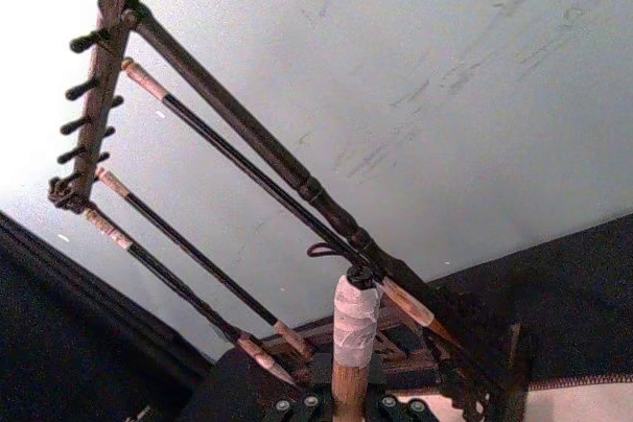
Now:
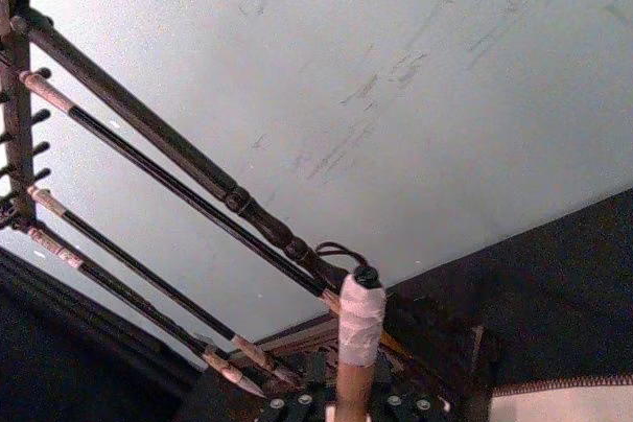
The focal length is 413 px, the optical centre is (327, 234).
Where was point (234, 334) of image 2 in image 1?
[276, 320]
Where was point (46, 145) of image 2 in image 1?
[112, 130]
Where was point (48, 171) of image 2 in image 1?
[107, 155]
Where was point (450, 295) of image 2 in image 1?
[481, 295]
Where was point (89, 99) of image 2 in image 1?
[138, 89]
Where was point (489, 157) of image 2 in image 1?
[530, 164]
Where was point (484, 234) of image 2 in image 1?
[516, 239]
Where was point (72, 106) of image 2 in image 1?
[166, 93]
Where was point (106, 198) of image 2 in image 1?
[139, 186]
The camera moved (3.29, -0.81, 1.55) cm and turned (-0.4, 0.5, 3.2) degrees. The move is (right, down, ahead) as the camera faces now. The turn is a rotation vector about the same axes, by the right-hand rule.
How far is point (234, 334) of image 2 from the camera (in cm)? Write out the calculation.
Match in image 1: (276, 320)
Lens distortion: small
Corrected for the turn = (276, 320) rotated by (0.4, -0.5, -3.2) degrees = (277, 320)
Disparity in x = 277 - 234 = 43 px
Pixels from centre = 277 - 327 = -50 px
Depth = (focal length * move right - pixels from centre * move ahead) / disparity = (413 * 3.29 - (-50) * 1.55) / 43 = (1358.77 - (-77.5)) / 43 = 1436.27 / 43 = 33.4 cm
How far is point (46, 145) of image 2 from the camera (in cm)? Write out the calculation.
Match in image 1: (112, 130)
Lens distortion: small
Corrected for the turn = (112, 130) rotated by (0.4, -0.5, -3.2) degrees = (101, 139)
Disparity in x = 101 - 46 = 55 px
Pixels from centre = 101 - 327 = -226 px
Depth = (focal length * move right - pixels from centre * move ahead) / disparity = (413 * 3.29 - (-226) * 1.55) / 55 = (1358.77 - (-350.3)) / 55 = 1709.07 / 55 = 31.1 cm
